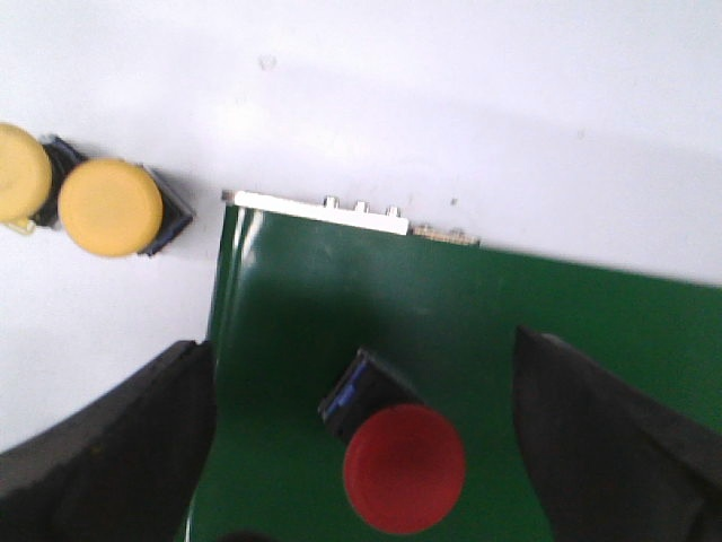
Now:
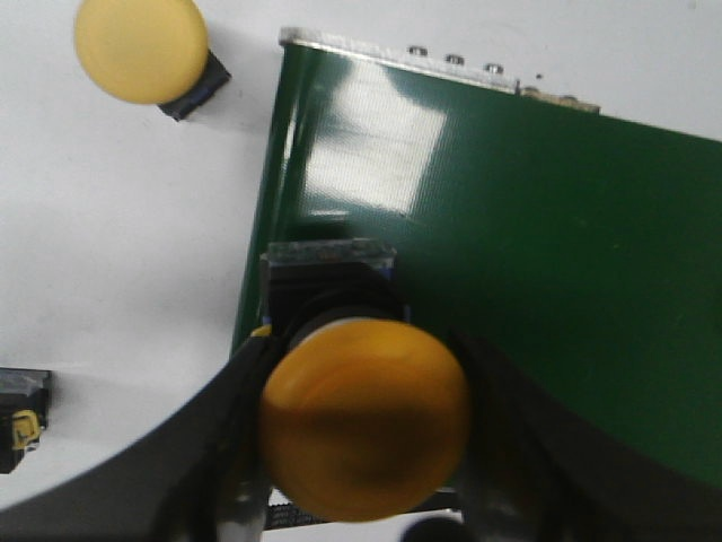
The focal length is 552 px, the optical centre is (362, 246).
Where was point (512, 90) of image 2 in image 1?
[404, 231]
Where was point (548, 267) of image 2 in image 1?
[446, 369]
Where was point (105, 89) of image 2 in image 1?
[83, 247]
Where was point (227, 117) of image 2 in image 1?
[193, 247]
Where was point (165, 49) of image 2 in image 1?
[128, 216]
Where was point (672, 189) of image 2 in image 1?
[545, 301]
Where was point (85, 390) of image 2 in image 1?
hidden
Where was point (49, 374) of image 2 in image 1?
hidden
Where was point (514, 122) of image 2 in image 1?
[407, 255]
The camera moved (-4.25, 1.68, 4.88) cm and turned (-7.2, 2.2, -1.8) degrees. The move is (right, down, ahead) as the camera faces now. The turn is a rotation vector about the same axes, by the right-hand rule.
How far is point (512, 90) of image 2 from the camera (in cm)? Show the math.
Same point in image 1: (404, 231)
Lens distortion: small
Without the rotation = (404, 231) rotated by (7.2, -2.2, 1.8) degrees = (385, 162)
Shift in x = 385 - 512 = -127 px
Pixels from centre = 385 - 362 = 23 px
Depth = (focal length · move right - pixels from centre · move ahead) / shift = (552 · (-4.25) - 23 · 4.88) / (-127) = (-2346 - 112.24) / (-127) = -2458.24 / (-127) = 19.4 cm
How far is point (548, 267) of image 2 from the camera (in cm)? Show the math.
Same point in image 1: (446, 369)
Lens distortion: small
Without the rotation = (446, 369) rotated by (7.2, -2.2, 1.8) degrees = (420, 300)
Shift in x = 420 - 548 = -128 px
Pixels from centre = 420 - 362 = 58 px
Depth = (focal length · move right - pixels from centre · move ahead) / shift = (552 · (-4.25) - 58 · 4.88) / (-128) = (-2346 - 283.04) / (-128) = -2629.04 / (-128) = 20.5 cm
